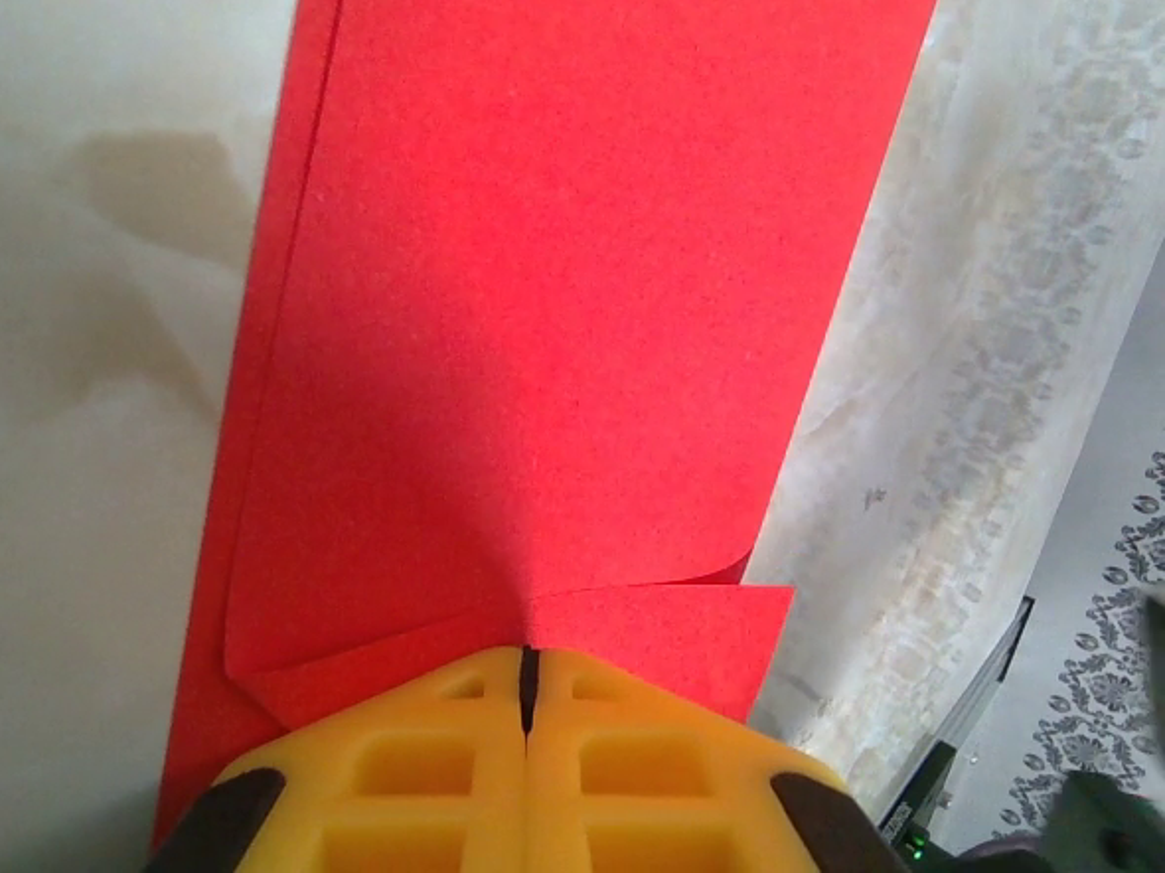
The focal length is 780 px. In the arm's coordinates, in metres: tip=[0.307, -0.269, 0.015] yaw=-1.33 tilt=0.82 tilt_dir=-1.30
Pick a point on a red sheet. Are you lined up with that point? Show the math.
Red sheet: pixel (575, 160)
Where the gripper would land if lowered straight down: (508, 676)
Offset right in the image: about 0.010 m
Offset up in the image: about 0.060 m
Image right, in the arm's axes = (cos(yaw), sin(yaw)) = (cos(-1.33), sin(-1.33)) = (0.238, -0.971)
Image up, in the arm's axes = (-sin(yaw), cos(yaw)) = (0.971, 0.238)
Move = offset right * image right + offset up * image up = 0.010 * (0.238, -0.971) + 0.060 * (0.971, 0.238) = (0.061, 0.005) m
Target = tip + move = (0.307, -0.269) + (0.061, 0.005) = (0.368, -0.264) m
Distance to move = sqrt(0.061^2 + 0.005^2) = 0.061 m
Lined up (within 0.02 m)? 0.061 >= 0.02, so no
